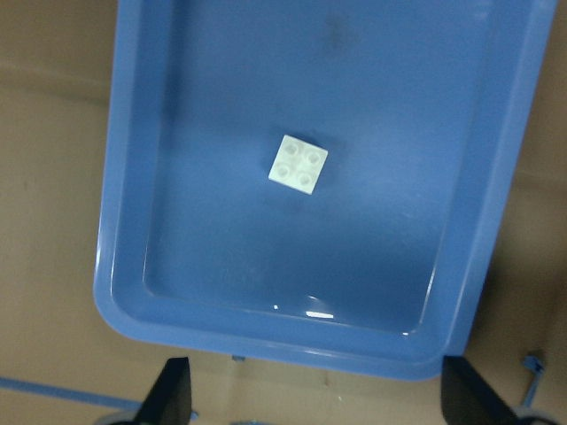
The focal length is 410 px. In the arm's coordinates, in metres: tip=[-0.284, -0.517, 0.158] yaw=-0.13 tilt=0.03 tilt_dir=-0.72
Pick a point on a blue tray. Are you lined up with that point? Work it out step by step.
Blue tray: at (357, 276)
Going straight down, the gripper lands at: (298, 262)
Offset right in the picture ≈ 0.046 m
Offset up in the picture ≈ -0.013 m
Picture right, in the arm's axes = (cos(yaw), sin(yaw)) = (cos(-0.13), sin(-0.13)) = (0.992, -0.130)
Picture up, in the arm's axes = (-sin(yaw), cos(yaw)) = (0.130, 0.992)
Move = offset right * picture right + offset up * picture up = 0.046 * (0.992, -0.130) + (-0.013) * (0.130, 0.992) = (0.044, -0.019) m
Goal = tip + move = (-0.284, -0.517) + (0.044, -0.019) = (-0.240, -0.536) m
Distance to move = sqrt(0.044^2 + (-0.019)^2) = 0.048 m
Lined up (within 0.02 m)? 0.048 >= 0.02, so no
